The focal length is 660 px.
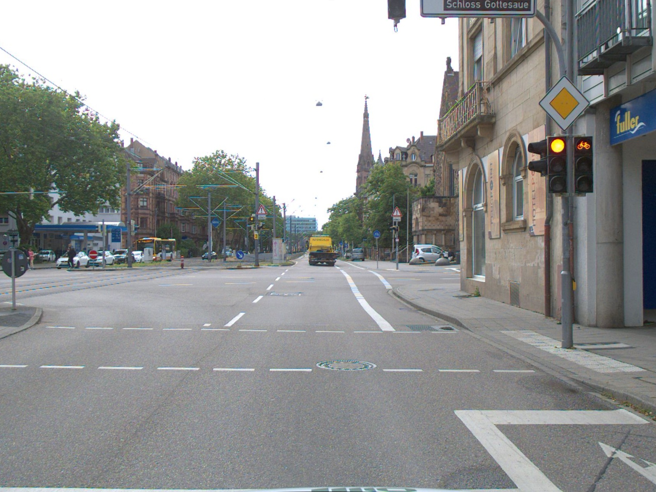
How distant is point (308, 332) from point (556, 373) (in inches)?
198

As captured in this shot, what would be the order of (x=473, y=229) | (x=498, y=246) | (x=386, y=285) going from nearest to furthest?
1. (x=498, y=246)
2. (x=473, y=229)
3. (x=386, y=285)

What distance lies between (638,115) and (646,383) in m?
5.58

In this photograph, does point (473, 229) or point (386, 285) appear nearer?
point (473, 229)

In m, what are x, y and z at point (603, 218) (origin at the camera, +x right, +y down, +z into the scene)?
(5.07, -0.48, 12.18)

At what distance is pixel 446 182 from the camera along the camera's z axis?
78695 mm

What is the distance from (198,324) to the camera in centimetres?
1289

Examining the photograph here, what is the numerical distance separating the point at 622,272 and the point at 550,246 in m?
1.74

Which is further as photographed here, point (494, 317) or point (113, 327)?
point (494, 317)

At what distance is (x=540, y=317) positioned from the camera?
13471 millimetres

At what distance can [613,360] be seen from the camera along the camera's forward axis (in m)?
8.75

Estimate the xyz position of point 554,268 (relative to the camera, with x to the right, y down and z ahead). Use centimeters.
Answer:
(461, 43, 1350)

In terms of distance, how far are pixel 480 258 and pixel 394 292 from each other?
3.93 meters

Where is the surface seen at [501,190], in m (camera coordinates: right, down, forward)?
(4.49, -1.37, 17.12)

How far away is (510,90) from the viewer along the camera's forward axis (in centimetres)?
1636

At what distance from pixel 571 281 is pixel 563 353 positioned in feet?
11.6

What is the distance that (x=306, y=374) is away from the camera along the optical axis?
7752 millimetres

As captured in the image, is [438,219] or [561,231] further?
[438,219]

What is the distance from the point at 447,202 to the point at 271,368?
216ft

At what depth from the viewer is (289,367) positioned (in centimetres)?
826

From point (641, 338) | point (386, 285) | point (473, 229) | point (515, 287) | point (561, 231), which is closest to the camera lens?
point (641, 338)

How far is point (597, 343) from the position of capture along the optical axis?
1033 cm

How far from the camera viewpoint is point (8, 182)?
66276 mm
